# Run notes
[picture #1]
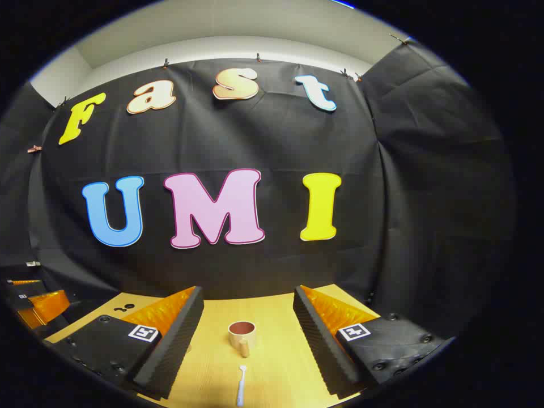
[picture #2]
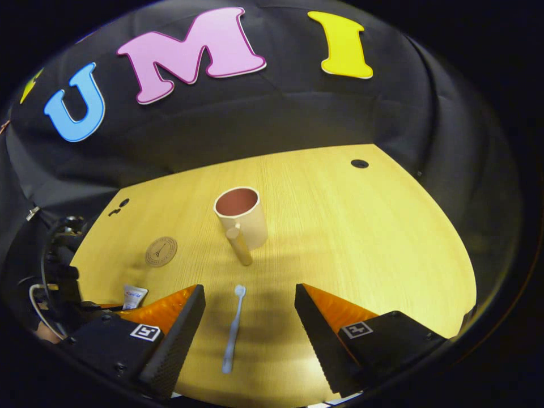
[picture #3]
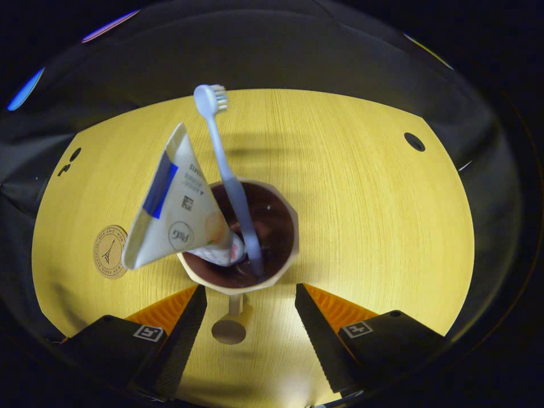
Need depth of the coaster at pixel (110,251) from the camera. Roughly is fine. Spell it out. one hundred eighty-two millimetres
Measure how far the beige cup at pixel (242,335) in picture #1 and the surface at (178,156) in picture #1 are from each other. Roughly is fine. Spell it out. six hundred seventy-four millimetres
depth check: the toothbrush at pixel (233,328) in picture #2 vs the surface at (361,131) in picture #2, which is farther the surface at (361,131) in picture #2
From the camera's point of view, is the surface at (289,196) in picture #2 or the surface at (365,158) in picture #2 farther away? the surface at (365,158) in picture #2
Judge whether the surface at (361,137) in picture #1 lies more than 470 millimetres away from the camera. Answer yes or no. yes
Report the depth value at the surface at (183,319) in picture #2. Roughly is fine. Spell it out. eighty millimetres
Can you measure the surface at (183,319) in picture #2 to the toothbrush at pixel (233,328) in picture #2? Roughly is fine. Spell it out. one hundred seventy-one millimetres
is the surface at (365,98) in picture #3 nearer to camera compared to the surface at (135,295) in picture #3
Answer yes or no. no
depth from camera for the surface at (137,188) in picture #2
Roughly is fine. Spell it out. six hundred three millimetres
